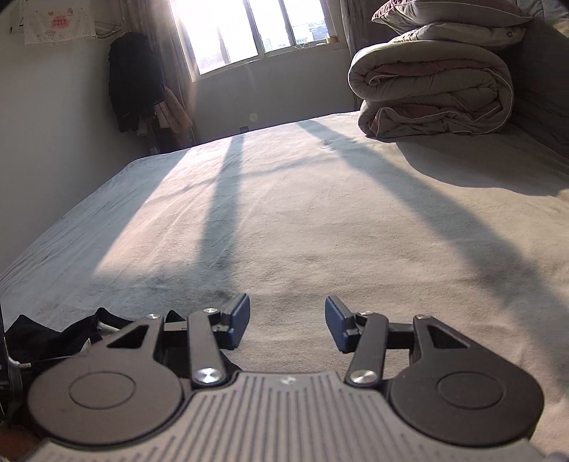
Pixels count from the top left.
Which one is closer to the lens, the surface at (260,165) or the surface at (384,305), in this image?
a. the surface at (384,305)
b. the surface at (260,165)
a.
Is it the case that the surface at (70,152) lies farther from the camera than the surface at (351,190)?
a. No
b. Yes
b.
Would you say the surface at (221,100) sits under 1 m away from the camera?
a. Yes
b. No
b.
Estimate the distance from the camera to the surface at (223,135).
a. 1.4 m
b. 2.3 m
b.
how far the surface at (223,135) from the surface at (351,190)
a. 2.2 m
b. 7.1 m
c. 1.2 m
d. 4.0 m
a.
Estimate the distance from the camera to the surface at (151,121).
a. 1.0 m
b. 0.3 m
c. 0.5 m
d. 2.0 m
d.
